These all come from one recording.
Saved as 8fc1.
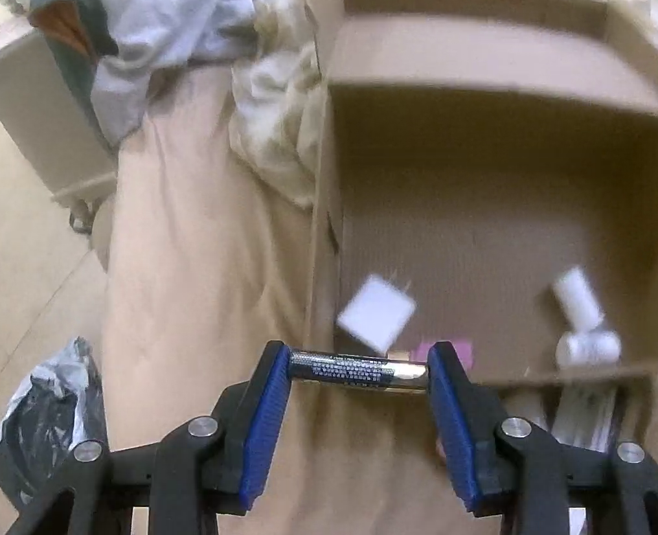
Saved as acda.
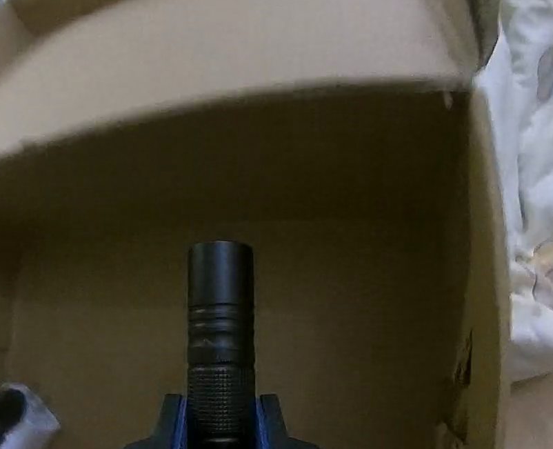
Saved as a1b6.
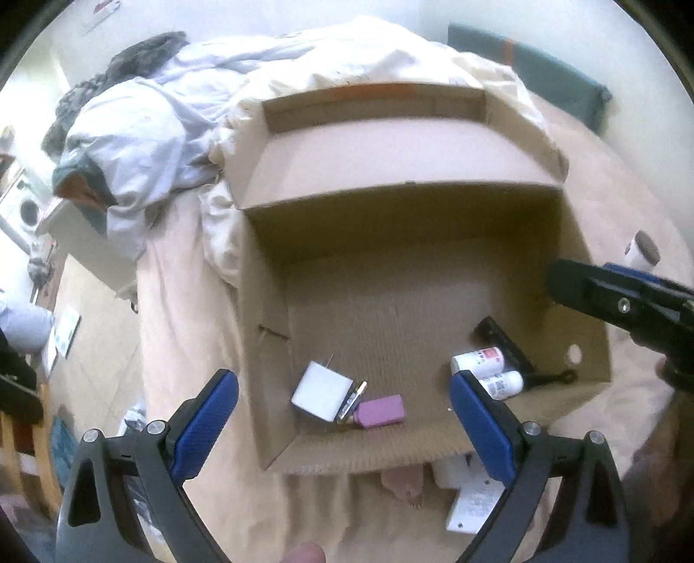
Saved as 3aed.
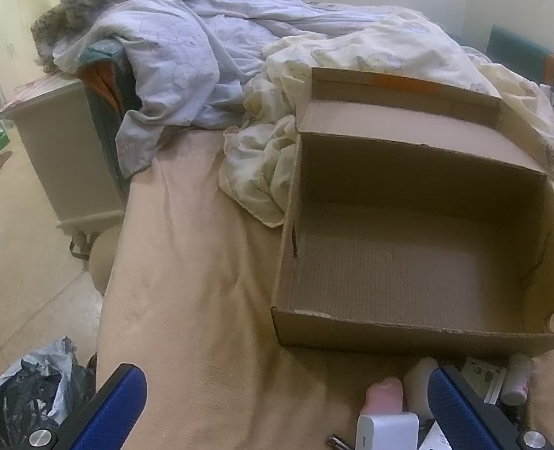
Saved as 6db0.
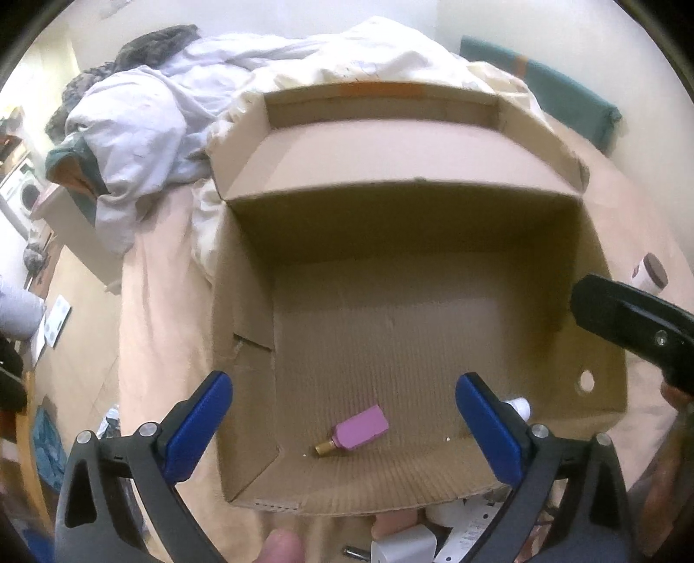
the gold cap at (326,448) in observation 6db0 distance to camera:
18.8 cm
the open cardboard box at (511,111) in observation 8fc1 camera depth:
24.2 cm
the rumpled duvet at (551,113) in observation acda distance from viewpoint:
21.8 cm
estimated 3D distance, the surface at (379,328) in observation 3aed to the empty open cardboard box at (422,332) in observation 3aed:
3.2 cm
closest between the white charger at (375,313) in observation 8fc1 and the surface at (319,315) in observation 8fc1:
The surface at (319,315) in observation 8fc1
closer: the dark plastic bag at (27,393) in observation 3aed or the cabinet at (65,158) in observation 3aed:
The dark plastic bag
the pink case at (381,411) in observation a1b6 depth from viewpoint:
22.0 cm
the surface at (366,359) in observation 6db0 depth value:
22.0 cm
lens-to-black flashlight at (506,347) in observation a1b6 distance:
22.2 cm
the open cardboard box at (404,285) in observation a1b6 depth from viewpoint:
26.3 cm
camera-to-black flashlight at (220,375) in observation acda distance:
10.5 cm
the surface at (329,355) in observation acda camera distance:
19.1 cm
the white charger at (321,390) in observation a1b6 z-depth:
21.8 cm
